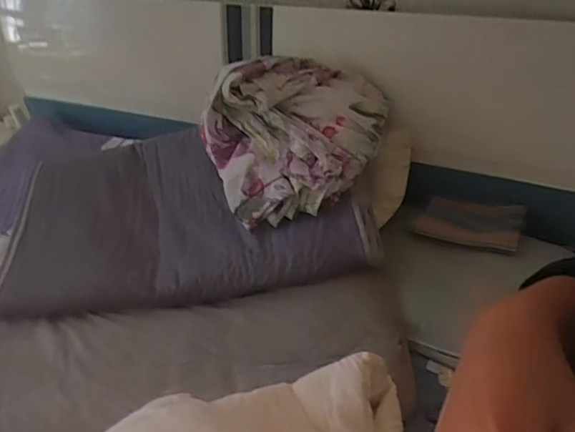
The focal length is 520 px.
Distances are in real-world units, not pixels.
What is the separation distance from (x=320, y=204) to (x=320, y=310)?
0.236 meters

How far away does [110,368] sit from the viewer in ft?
3.523

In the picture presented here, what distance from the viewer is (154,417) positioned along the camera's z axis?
800 mm

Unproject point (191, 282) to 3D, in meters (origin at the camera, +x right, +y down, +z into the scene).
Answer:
(-0.219, 0.150, 1.189)

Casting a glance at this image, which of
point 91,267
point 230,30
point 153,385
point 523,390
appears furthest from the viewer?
point 230,30

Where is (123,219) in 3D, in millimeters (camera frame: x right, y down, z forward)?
(-416, 10, 1325)

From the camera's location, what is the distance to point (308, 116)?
1240mm

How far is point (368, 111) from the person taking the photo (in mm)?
1219

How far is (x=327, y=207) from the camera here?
3.933ft

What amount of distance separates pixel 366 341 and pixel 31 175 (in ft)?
3.358

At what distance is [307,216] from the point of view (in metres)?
1.211

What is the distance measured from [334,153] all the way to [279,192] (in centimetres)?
15.3

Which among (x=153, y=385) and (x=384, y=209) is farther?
(x=384, y=209)

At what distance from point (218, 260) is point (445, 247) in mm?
522

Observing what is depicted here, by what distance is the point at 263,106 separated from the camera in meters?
1.204

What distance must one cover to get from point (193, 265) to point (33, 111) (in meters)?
1.138

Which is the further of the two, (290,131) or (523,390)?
(290,131)

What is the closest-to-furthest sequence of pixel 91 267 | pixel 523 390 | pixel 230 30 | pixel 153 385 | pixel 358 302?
pixel 523 390 < pixel 153 385 < pixel 358 302 < pixel 91 267 < pixel 230 30

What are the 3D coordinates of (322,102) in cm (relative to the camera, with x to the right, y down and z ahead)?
(8.2, -26.3, 121.2)

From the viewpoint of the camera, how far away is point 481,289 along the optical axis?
110.7cm

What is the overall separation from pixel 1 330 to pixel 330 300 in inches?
29.43

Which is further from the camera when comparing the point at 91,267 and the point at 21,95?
the point at 21,95

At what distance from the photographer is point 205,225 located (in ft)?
4.308
